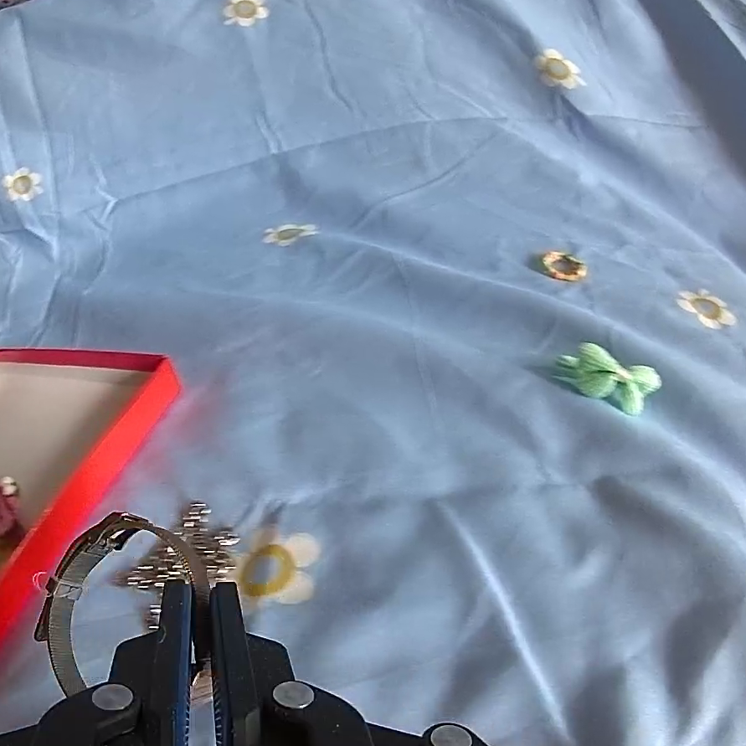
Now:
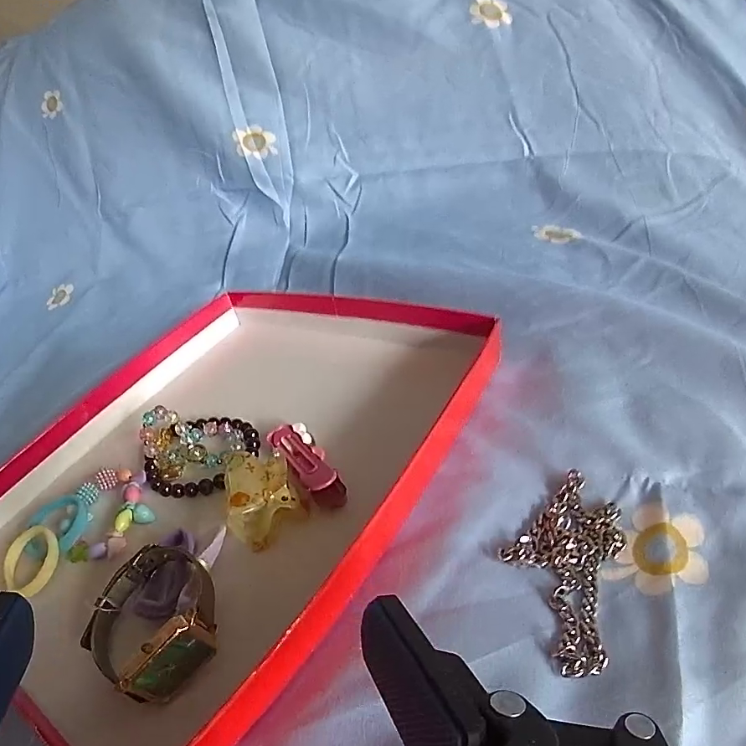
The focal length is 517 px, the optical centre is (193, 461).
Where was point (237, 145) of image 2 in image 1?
[7, 190]
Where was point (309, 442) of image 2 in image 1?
[11, 492]
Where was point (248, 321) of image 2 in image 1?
[2, 373]
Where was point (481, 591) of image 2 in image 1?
[93, 613]
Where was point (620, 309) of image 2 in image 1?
[304, 318]
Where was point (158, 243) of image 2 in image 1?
out of view
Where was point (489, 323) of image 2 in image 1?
[158, 361]
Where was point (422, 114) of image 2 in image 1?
[173, 129]
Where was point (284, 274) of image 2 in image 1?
[49, 310]
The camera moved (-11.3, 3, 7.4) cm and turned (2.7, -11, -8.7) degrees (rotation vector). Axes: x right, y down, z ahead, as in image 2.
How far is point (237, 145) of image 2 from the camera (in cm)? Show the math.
Match in image 1: (7, 190)
Lens distortion: too large to triangulate
Estimated depth ≈ 48.6 cm
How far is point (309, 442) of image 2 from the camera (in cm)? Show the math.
Match in image 1: (11, 492)
Lens distortion: too large to triangulate
Estimated depth ≈ 25.0 cm
